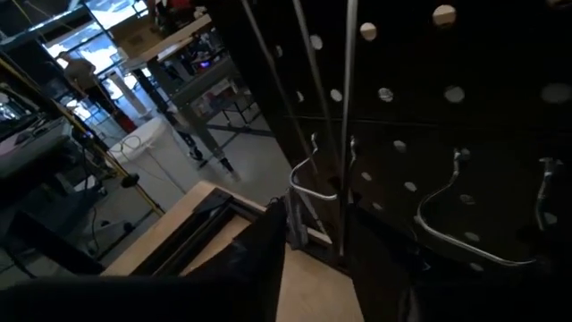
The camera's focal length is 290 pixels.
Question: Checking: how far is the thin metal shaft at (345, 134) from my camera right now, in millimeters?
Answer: It's about 175 millimeters away.

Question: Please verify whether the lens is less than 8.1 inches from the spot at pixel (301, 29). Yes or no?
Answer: Yes.

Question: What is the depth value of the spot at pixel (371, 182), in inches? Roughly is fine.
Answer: The camera is 8 inches from the spot at pixel (371, 182).

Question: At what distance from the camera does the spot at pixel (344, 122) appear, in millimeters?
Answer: About 169 millimeters.

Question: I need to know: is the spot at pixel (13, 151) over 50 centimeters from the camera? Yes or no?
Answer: Yes.

